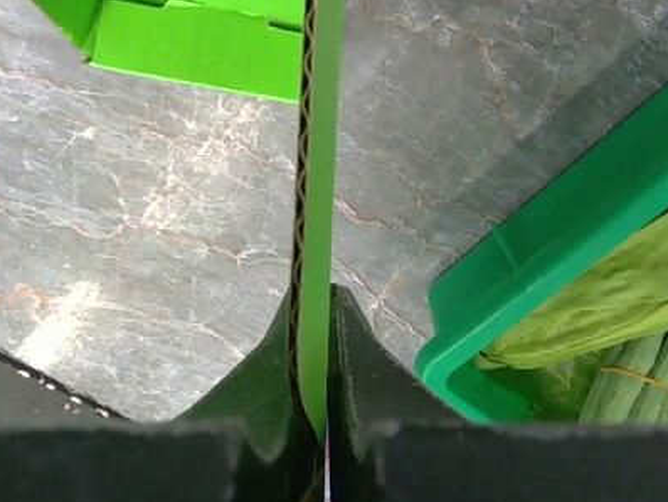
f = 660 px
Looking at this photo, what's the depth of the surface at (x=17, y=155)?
Roughly 26.3 centimeters
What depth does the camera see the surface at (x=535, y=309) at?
Roughly 26.4 centimeters
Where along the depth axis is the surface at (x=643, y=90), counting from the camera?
Roughly 26.9 centimeters
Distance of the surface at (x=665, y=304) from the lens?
Roughly 23.5 centimeters
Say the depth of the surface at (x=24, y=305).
Roughly 30.4 centimeters
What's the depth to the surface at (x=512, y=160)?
Roughly 28.3 centimeters
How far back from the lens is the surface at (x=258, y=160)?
Roughly 27.3 centimeters
